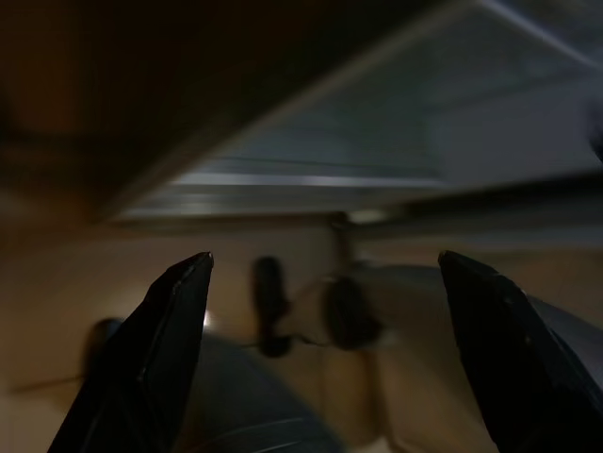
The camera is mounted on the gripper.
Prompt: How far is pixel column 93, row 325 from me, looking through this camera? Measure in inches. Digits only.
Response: 22.9

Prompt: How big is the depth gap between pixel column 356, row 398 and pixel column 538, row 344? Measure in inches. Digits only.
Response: 30.5

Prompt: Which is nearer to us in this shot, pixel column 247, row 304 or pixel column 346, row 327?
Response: pixel column 346, row 327

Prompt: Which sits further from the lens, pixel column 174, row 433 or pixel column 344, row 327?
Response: pixel column 344, row 327

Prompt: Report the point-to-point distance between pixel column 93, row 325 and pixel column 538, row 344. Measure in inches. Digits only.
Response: 25.2

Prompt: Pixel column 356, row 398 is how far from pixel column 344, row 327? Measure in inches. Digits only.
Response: 19.9

